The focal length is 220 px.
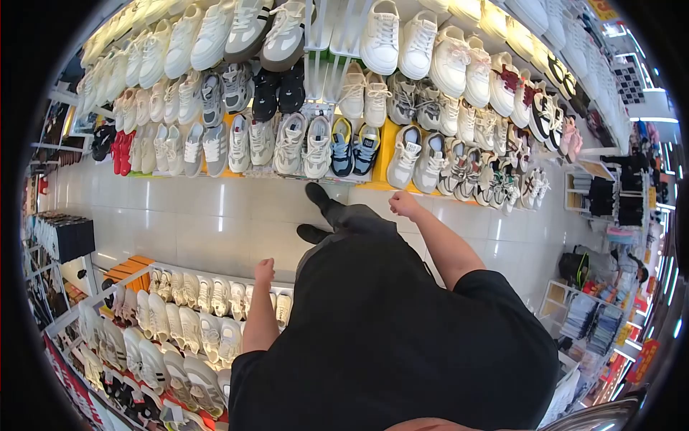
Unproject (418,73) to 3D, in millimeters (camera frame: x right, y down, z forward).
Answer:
(153, -394, 434)

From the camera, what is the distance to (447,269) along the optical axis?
41.1cm

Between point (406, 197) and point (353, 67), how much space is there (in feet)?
1.766

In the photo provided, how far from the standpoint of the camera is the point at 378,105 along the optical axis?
2.357ft

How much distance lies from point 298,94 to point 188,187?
5.844 feet

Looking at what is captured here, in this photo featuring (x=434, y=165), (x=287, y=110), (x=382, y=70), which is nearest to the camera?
(x=382, y=70)

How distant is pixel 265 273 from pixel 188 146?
2.238 ft

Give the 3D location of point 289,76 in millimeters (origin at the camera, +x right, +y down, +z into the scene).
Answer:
(-242, -539, 607)

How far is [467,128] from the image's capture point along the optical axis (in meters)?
0.808

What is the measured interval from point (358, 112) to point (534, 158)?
138.6cm

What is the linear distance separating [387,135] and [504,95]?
488 mm

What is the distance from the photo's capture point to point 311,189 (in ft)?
4.284

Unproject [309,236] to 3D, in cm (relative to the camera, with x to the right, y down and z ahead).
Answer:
(-30.9, 3.7, 138.9)

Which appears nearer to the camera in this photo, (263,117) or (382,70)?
(382,70)

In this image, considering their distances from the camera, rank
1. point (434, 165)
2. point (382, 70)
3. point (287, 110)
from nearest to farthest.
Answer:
point (382, 70), point (287, 110), point (434, 165)

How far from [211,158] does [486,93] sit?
3.332 ft

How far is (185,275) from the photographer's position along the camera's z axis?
1.141m

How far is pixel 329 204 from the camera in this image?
48.25 inches

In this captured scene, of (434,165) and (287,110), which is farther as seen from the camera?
(434,165)

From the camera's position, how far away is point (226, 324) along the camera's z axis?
2.531 ft

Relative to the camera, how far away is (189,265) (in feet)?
4.893

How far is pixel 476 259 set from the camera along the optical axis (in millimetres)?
379
